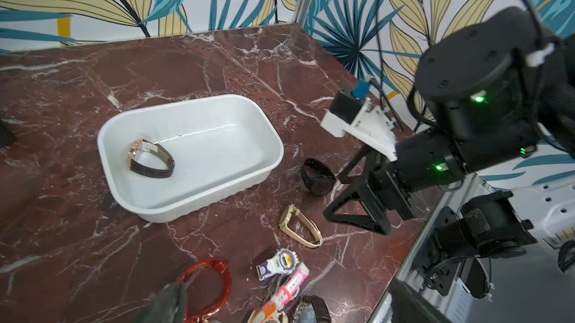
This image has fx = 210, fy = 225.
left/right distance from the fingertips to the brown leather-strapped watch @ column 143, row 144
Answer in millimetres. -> In the left-right direction, the brown leather-strapped watch @ column 143, row 144 is displaced from the claw by 231 millimetres left.
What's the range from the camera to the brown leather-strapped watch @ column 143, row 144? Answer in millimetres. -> The image puts the brown leather-strapped watch @ column 143, row 144 at a depth of 340 millimetres.
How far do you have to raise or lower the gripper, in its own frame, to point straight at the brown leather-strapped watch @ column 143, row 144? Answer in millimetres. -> The TCP, moving up or down in the end effector's frame to center on the brown leather-strapped watch @ column 143, row 144, needs to go 31 millimetres down.
